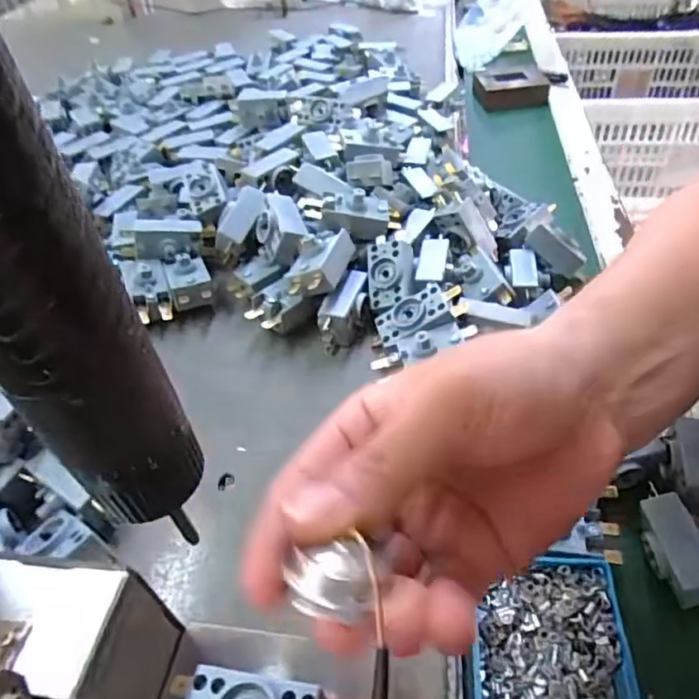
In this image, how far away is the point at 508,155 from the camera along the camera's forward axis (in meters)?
0.643

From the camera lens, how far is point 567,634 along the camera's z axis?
0.265 metres

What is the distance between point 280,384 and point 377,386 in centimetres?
16.9

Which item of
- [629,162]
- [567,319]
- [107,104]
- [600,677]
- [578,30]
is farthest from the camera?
[578,30]

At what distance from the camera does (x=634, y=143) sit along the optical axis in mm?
983

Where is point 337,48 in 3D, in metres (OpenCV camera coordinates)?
(-0.015, -0.367, 0.687)

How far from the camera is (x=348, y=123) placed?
485 millimetres

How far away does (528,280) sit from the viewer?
16.24 inches

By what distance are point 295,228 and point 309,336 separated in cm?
7.2

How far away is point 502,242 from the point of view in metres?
0.457

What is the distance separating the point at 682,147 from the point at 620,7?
0.605 metres

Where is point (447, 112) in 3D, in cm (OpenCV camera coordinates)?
(10.1, -24.3, 57.2)

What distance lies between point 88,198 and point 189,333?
0.166 m

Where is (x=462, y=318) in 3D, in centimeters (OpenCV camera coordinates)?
(7.0, -1.9, 34.7)

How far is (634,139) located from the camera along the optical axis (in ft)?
3.209

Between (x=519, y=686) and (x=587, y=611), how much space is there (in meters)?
0.046

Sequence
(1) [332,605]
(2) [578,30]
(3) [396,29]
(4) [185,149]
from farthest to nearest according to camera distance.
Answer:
(2) [578,30]
(3) [396,29]
(4) [185,149]
(1) [332,605]

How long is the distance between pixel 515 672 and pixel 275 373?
208 mm

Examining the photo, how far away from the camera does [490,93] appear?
657 millimetres

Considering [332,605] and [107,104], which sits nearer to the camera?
[332,605]

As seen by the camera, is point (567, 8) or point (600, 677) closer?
point (600, 677)

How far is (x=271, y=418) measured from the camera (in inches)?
13.57

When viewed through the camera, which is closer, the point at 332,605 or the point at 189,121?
the point at 332,605
